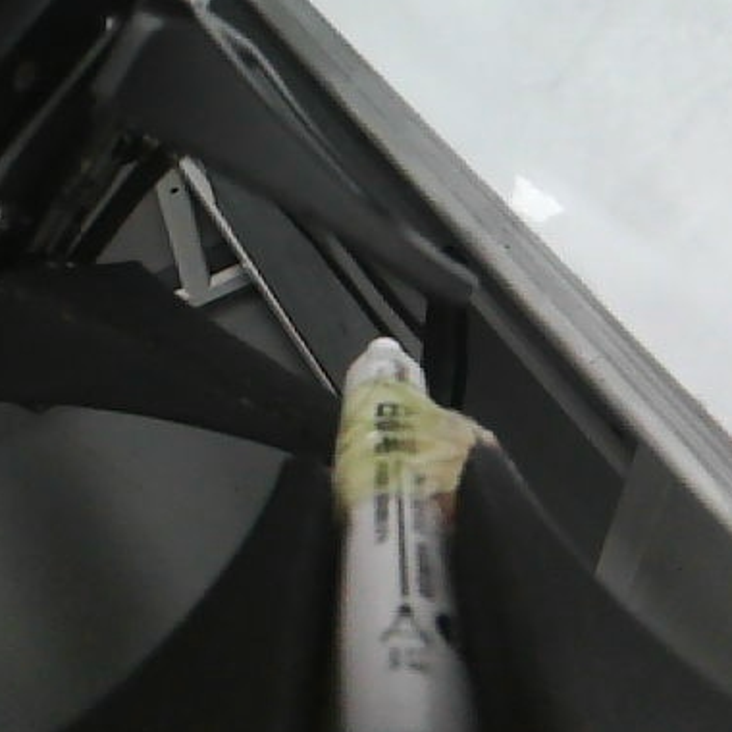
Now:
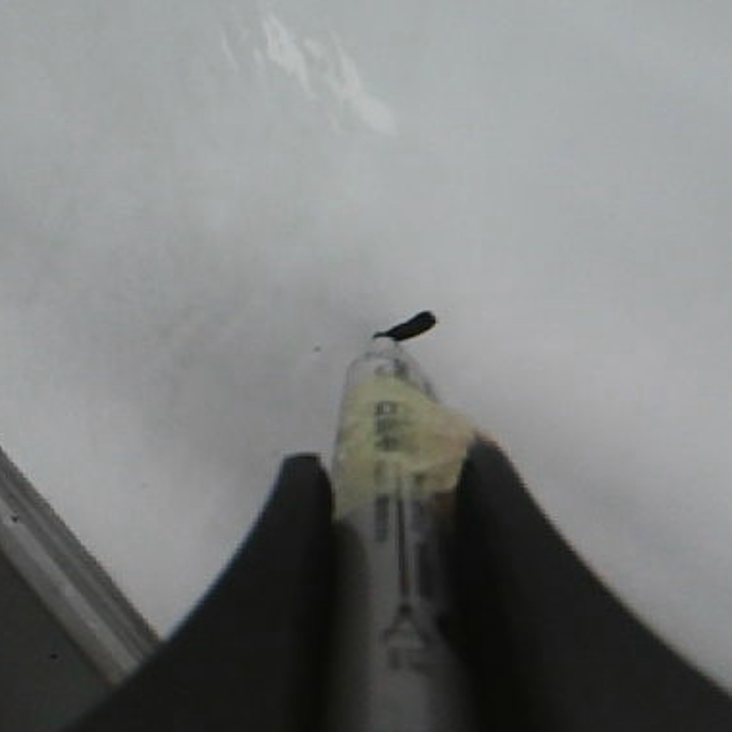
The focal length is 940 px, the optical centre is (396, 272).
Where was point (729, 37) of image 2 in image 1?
out of view
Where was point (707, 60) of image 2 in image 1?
out of view
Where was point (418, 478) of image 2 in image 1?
moved
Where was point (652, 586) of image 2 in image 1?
out of view
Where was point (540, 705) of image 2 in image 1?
on the gripper
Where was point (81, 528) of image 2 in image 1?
[579, 253]
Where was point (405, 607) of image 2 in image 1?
moved
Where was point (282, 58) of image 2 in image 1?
out of view
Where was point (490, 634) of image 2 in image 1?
on the gripper
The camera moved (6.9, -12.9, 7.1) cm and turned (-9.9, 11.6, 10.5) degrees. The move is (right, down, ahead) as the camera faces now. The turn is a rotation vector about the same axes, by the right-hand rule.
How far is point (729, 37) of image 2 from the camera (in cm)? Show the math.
Match in image 1: out of view, so can't triangulate
Depth by eye ≈ 16.3 cm
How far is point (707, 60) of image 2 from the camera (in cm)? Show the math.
Match in image 1: out of view, so can't triangulate
Depth by eye ≈ 16.4 cm
